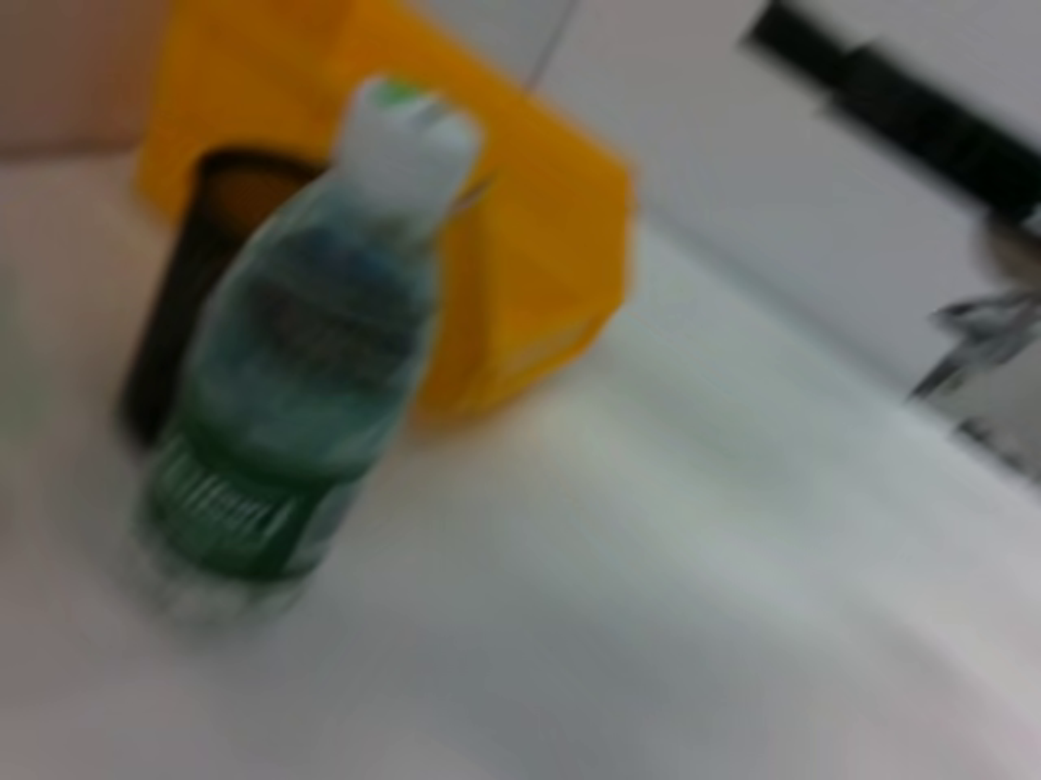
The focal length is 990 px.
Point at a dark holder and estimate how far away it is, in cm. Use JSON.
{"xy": [239, 182], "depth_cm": 35.0}
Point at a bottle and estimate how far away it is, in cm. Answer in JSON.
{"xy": [304, 364], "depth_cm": 25.2}
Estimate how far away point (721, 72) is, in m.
0.782
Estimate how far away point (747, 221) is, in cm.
80.8
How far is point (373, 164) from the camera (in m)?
0.229
